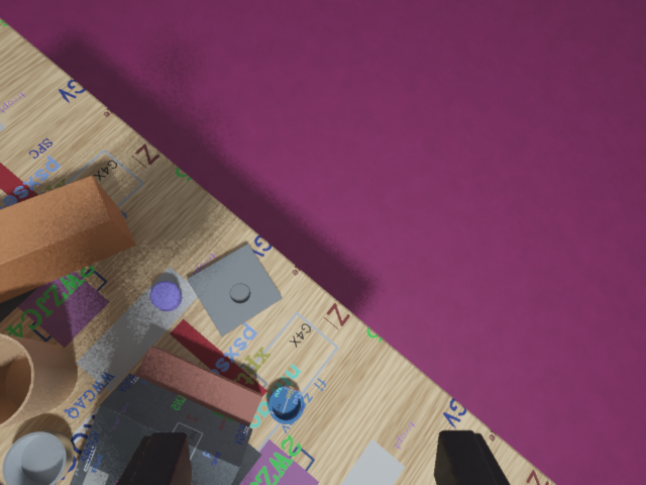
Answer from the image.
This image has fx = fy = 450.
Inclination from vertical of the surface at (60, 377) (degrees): 3
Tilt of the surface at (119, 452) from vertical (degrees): 58
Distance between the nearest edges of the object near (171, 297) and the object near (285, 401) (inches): 4
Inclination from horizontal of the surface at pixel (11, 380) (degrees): 1
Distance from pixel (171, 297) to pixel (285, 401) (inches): 5
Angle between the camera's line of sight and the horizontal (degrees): 72
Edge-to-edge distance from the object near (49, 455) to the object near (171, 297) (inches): 5
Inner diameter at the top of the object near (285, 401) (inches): 1
